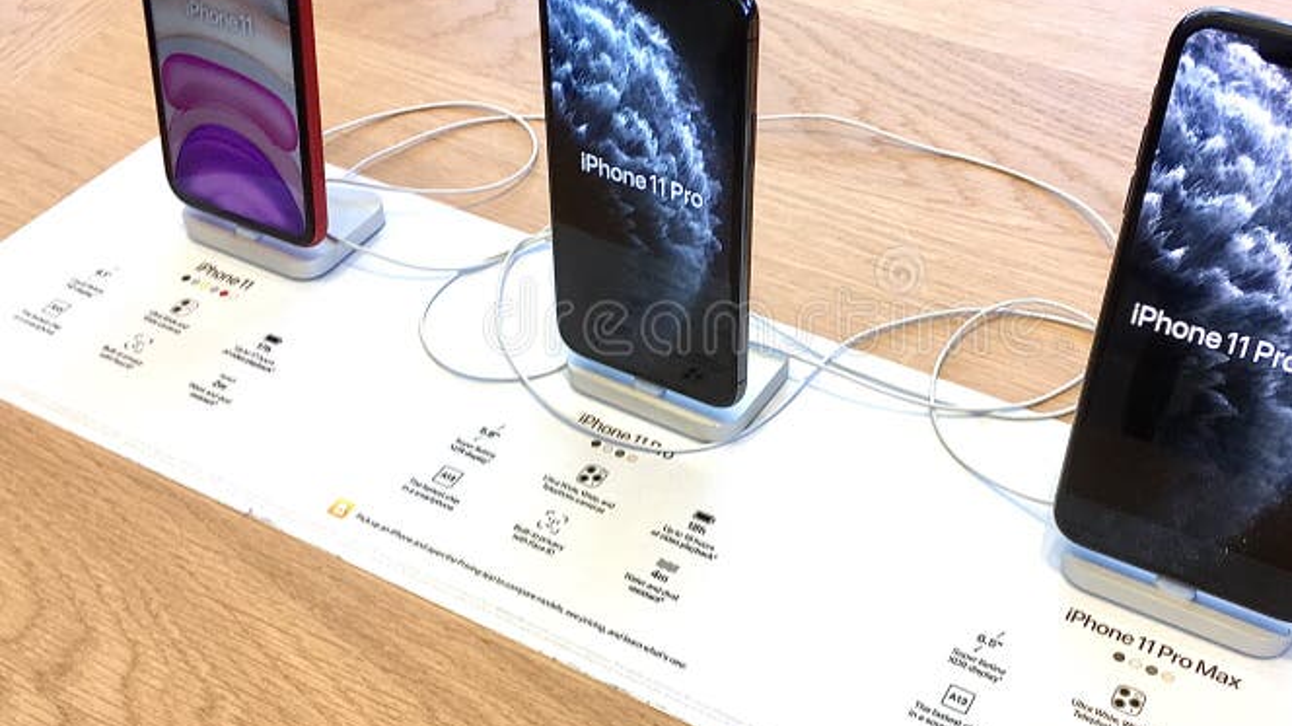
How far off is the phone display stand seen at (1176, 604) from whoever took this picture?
Around 23.9 inches.
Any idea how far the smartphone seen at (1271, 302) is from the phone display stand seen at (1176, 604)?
About 3.7 inches, straight-line.
